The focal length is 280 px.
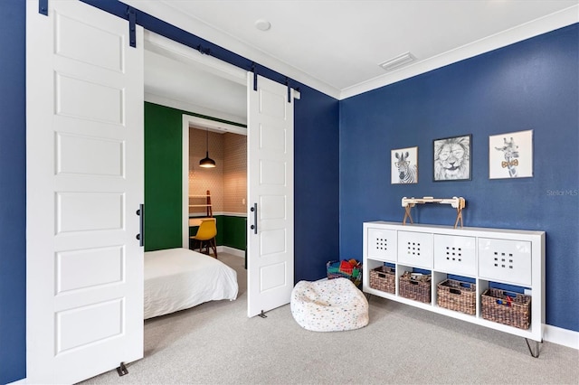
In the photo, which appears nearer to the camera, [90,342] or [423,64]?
[90,342]

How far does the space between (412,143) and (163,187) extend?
3.51 metres

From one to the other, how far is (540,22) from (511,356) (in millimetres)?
2794

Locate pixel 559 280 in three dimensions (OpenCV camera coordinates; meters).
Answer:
(2.28, 0.75, 2.38)

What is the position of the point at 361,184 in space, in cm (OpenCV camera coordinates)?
(98, -10, 382)

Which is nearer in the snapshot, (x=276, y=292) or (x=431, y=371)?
(x=431, y=371)

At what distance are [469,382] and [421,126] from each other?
98.6 inches

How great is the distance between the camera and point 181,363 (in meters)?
2.08

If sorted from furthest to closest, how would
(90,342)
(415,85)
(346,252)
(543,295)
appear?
(346,252) > (415,85) > (543,295) > (90,342)

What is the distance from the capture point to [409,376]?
6.30 feet

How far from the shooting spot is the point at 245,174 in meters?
6.29

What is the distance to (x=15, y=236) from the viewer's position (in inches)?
66.8

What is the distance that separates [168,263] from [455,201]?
3.19 meters

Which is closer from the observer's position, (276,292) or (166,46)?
(166,46)

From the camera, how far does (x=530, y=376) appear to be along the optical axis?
1.91m

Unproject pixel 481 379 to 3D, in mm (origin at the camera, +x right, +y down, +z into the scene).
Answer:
(1287, 1251, 1884)

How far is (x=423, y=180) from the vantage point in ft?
10.6

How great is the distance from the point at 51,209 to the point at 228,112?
353cm

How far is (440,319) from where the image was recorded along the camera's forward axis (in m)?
2.83

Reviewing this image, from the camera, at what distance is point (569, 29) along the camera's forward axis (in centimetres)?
235

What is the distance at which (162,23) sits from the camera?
2283mm

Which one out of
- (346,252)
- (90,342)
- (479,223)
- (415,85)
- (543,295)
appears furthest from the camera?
(346,252)

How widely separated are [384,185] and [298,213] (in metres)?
1.16
